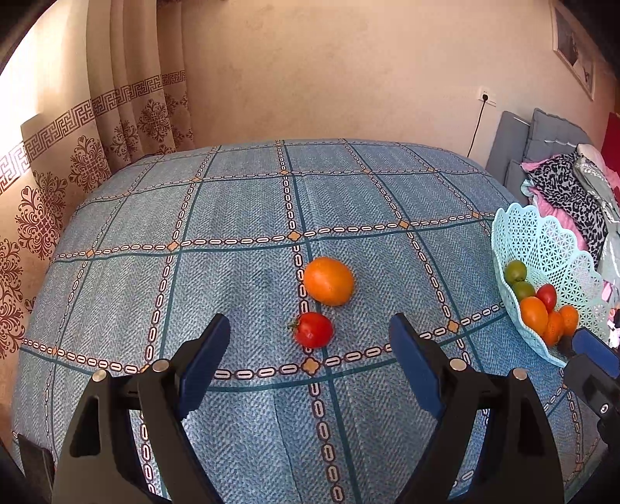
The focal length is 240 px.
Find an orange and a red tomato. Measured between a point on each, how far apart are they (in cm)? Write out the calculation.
Orange: at (328, 281), depth ~ 17.5 cm
Red tomato: at (313, 330), depth ~ 15.6 cm
Offset in the image plane ~ 3.3 cm
Depth offset = 17.5 - 15.6 = 1.9 cm
Total distance = sqrt(offset in the image plane**2 + depth offset**2) = sqrt(3.3**2 + 1.9**2) = 3.8 cm
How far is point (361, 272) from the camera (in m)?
0.215
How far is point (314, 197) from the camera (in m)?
0.283
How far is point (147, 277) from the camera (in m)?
0.192
